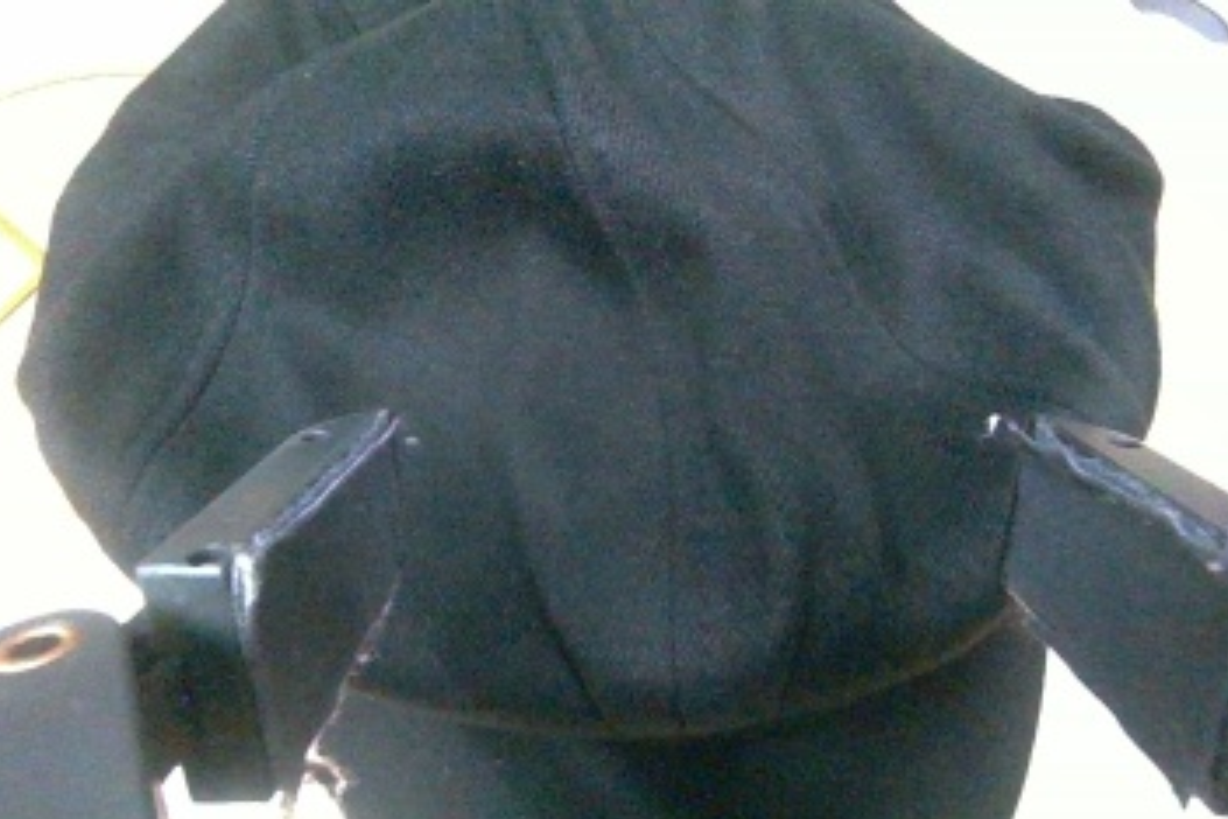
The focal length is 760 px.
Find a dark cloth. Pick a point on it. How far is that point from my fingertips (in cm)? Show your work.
Where the fingertips would meet: pixel (685, 463), depth ≈ 11.2 cm
Dark cloth: pixel (694, 243), depth ≈ 13.2 cm
Forward = object depth - fingertip depth = 13.2 - 11.2 = 2.0 cm
Right of the fingertips ≈ 0.3 cm
Down from the fingertips ≈ -3.7 cm
Straight-line distance = sqrt(forward^2 + right^2 + down^2) = sqrt(2.0^2 + 0.3^2 + (-3.7)^2) = 4.2 cm
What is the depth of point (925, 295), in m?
0.138
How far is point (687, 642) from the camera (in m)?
0.111
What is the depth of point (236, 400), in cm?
12.3
